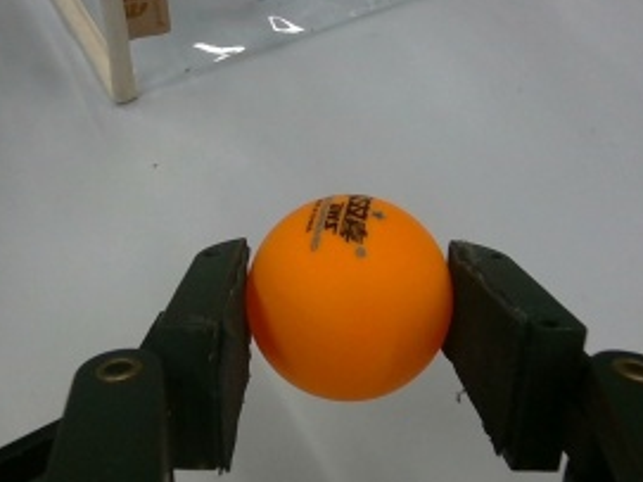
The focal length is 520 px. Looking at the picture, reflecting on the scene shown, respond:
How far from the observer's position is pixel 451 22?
0.262m

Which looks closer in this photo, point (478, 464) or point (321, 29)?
point (478, 464)

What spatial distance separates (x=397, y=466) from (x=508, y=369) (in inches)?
3.96

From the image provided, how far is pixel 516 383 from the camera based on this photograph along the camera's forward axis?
0.232 ft

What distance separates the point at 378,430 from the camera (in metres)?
0.162

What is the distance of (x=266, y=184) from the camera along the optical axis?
0.205m

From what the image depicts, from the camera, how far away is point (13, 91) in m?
0.217

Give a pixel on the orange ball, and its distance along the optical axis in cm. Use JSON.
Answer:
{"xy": [349, 297], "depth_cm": 7.2}

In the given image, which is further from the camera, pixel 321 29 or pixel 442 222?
pixel 321 29

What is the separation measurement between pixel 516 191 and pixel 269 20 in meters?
0.142

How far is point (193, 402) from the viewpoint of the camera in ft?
0.226

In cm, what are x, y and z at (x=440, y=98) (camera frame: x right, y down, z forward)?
(5.3, -6.4, 23.6)

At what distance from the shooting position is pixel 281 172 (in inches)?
8.21

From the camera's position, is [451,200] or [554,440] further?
[451,200]

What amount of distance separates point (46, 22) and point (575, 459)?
271 millimetres

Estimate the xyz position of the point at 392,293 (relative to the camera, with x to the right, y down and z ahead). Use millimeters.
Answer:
(10, 7, 74)

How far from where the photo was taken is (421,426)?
0.539 feet
